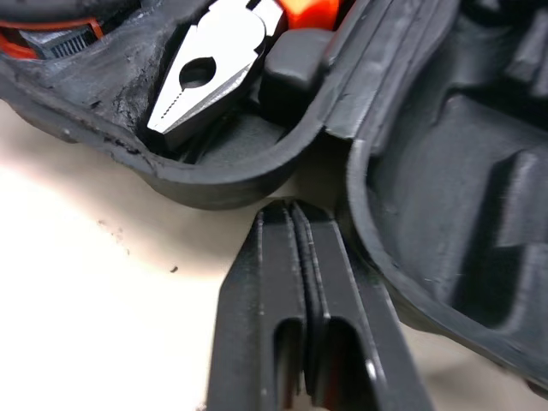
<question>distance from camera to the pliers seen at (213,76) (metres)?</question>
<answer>~0.088 m</answer>
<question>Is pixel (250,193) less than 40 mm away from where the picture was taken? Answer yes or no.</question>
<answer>No</answer>
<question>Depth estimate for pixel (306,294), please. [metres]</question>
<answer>~0.061 m</answer>
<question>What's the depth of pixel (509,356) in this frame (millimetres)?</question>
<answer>~63 mm</answer>
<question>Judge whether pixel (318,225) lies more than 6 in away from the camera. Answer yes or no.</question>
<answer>No</answer>
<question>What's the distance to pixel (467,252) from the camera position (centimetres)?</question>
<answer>~9.0 cm</answer>
